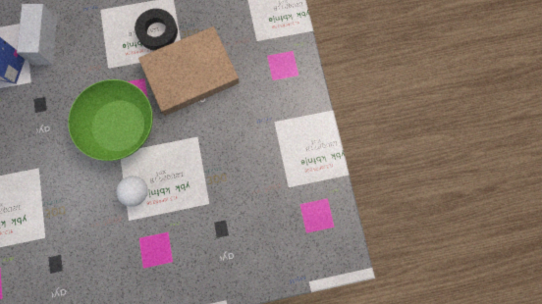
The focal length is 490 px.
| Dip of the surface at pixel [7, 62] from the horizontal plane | 90° |
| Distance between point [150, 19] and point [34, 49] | 17cm |
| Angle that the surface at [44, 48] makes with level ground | 90° |
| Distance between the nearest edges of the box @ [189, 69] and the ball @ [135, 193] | 10cm |
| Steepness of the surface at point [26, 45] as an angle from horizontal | 0° |
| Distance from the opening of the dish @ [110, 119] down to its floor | 4cm |
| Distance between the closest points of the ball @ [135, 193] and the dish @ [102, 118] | 3cm |
